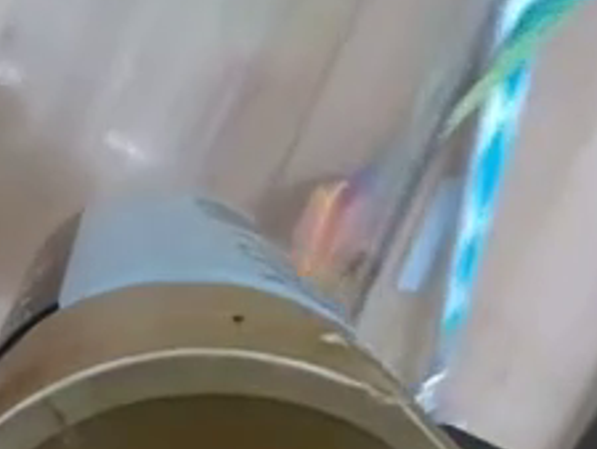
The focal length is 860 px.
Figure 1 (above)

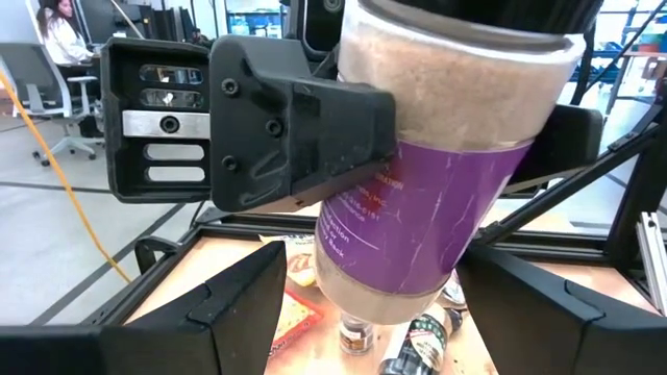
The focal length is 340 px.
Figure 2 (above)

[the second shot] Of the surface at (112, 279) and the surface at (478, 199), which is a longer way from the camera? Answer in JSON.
{"answer": "surface at (112, 279)"}
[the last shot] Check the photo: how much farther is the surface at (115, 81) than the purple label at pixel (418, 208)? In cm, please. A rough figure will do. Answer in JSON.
{"answer_cm": 4}
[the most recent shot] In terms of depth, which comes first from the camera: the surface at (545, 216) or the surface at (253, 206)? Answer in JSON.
{"answer": "surface at (253, 206)"}
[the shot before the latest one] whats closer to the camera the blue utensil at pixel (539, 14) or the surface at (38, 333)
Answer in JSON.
{"answer": "surface at (38, 333)"}
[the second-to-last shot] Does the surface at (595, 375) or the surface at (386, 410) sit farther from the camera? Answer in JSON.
{"answer": "surface at (595, 375)"}
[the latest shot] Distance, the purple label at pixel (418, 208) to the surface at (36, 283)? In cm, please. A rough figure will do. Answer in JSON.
{"answer_cm": 238}
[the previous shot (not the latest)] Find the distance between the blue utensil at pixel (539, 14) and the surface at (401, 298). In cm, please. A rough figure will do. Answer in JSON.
{"answer_cm": 10}
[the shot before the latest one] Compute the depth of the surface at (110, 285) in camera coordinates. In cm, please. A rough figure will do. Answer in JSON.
{"answer_cm": 10}
